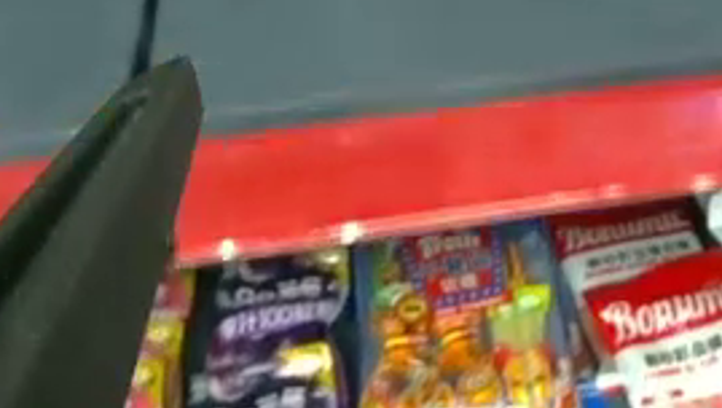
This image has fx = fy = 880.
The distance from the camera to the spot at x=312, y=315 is 0.691 m.
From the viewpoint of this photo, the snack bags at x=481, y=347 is 0.639 m away.
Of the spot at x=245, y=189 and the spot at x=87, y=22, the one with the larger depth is the spot at x=87, y=22.
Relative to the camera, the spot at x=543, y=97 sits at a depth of 0.282 m.
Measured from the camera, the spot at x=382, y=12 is 0.318 m away.
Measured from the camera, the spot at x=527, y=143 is 0.287 m away.
